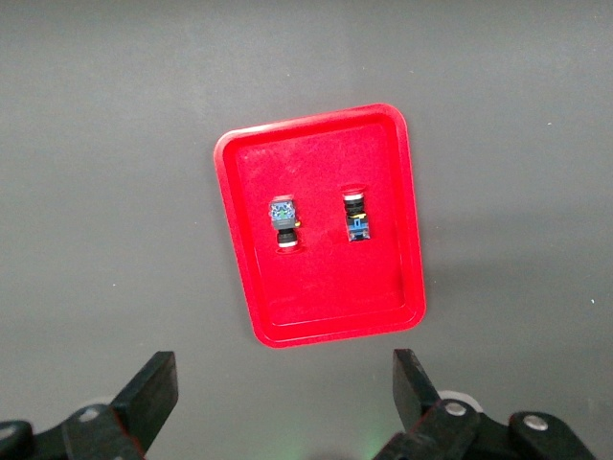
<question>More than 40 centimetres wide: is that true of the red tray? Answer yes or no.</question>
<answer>no</answer>
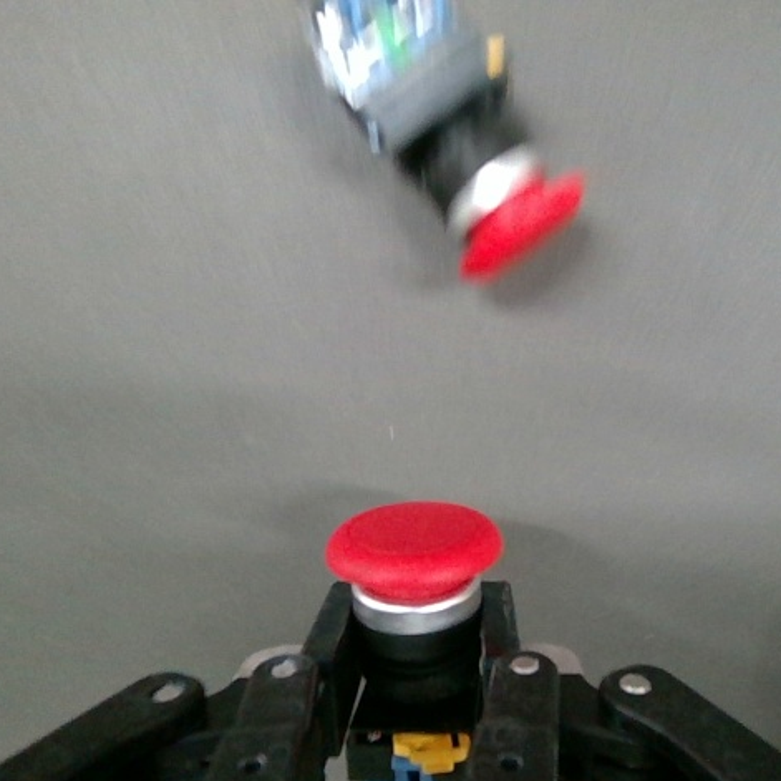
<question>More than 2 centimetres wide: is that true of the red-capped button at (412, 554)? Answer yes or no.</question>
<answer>yes</answer>
